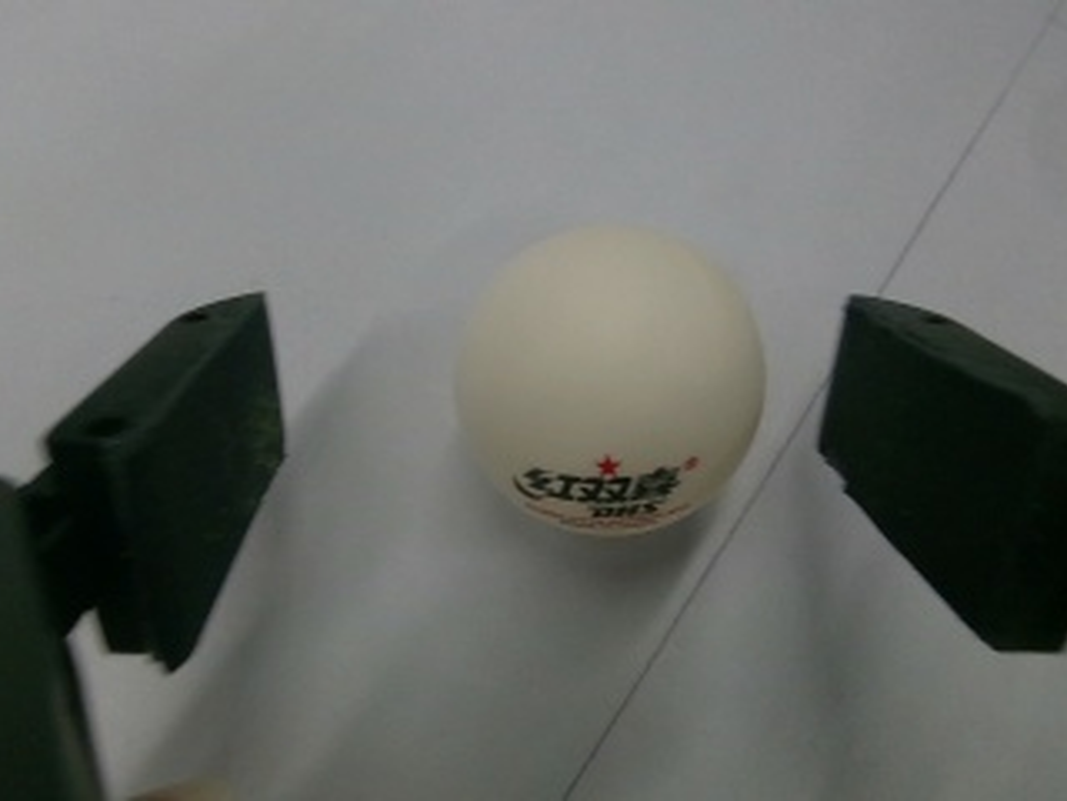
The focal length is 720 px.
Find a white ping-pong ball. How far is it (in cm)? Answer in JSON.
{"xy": [611, 382], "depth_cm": 7.6}
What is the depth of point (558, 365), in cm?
7.7
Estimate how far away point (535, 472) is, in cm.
8.0
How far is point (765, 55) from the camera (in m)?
0.139
